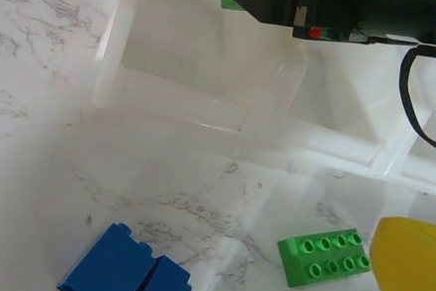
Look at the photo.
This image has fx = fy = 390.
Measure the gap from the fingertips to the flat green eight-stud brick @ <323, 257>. 21.4 cm from the fingertips.
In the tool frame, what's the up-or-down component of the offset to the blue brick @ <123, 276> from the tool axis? Approximately 9.8 cm down.
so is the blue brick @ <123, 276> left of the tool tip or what Yes.
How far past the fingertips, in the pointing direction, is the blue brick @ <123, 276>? Approx. 6.3 cm.
